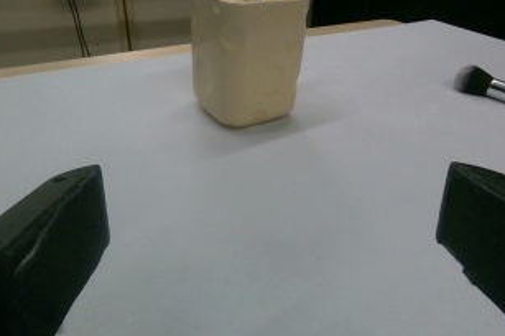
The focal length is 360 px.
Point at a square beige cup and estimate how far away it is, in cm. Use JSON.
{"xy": [247, 30], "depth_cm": 26.6}
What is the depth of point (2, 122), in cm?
31.9
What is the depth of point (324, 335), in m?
0.170
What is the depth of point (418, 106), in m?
0.378
